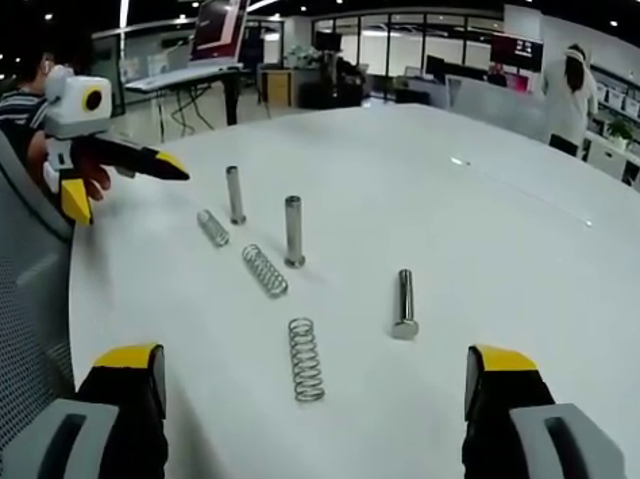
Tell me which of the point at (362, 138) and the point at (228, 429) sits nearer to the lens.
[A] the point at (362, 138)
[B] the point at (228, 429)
B
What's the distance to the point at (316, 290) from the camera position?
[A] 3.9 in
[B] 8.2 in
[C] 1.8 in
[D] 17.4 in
B
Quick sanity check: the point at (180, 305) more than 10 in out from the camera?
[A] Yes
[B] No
B
